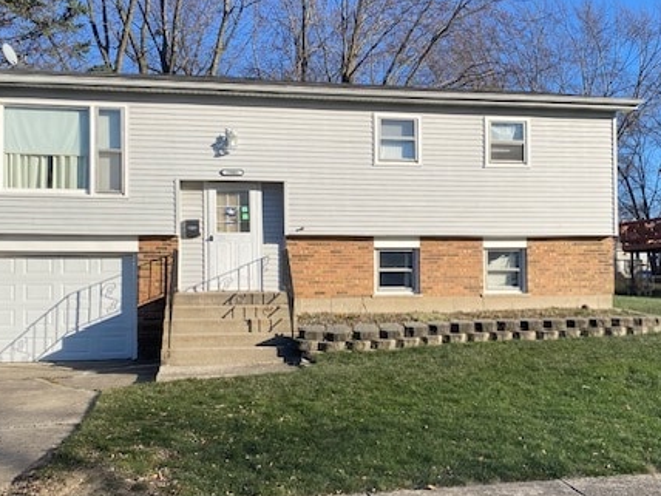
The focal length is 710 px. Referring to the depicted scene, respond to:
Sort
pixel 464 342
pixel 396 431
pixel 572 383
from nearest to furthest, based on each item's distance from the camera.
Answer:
pixel 396 431, pixel 572 383, pixel 464 342

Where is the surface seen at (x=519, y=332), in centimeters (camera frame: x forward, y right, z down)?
(1146, 310, 139)

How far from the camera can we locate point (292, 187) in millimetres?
13448

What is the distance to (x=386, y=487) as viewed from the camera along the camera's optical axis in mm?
5084

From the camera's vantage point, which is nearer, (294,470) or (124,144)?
(294,470)

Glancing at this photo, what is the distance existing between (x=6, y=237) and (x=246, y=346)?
16.3 ft

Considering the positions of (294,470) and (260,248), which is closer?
(294,470)

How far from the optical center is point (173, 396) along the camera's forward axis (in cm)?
839

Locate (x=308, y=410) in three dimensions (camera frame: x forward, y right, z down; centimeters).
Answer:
(735, -23, 168)

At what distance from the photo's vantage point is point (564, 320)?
38.1 feet

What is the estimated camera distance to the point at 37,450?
6.48 meters

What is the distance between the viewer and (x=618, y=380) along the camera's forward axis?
8439 mm

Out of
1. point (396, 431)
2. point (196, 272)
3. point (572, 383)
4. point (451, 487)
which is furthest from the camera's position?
point (196, 272)

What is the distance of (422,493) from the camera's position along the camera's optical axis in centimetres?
496

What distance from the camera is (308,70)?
26348 millimetres

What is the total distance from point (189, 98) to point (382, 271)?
484 centimetres

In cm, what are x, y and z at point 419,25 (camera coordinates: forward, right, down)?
(2530, 317, -789)

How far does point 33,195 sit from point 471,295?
8.25 meters

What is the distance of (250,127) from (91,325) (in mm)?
4643

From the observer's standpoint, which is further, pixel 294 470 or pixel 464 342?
pixel 464 342

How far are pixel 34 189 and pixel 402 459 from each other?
9.74 meters

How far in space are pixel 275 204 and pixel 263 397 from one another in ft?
20.1

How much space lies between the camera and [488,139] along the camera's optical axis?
1393 cm
